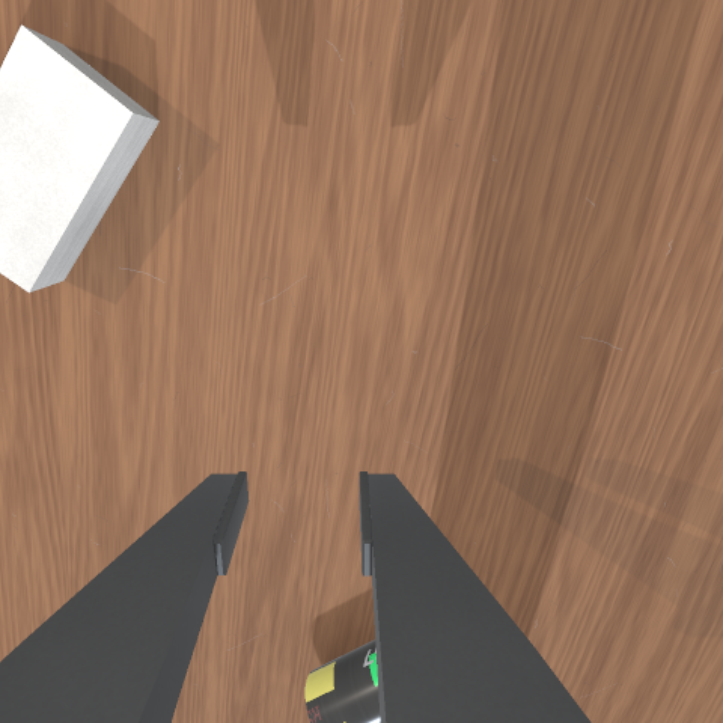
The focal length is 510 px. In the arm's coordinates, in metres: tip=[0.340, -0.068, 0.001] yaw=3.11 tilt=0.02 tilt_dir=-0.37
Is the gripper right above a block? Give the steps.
Block: pixel (41, 163)
Where the gripper would land: (324, 365)
Offset right in the image ≈ -0.079 m
Offset up in the image ≈ 0.070 m
Image right, in the arm's axes = (cos(yaw), sin(yaw)) = (cos(3.11), sin(3.11)) = (-1.000, 0.032)
Image up, in the arm's axes = (-sin(yaw), cos(yaw)) = (-0.032, -1.000)
Move = offset right · image right + offset up · image up = -0.079 · (-1.000, 0.032) + 0.070 · (-0.032, -1.000) = (0.077, -0.073) m
Target = tip + move = (0.340, -0.068) + (0.077, -0.073) = (0.417, -0.141) m
Length of the move = √(0.077² + (-0.073)²) = 0.106 m
Lined up (within 0.02 m)? 0.106 ≥ 0.02, so no
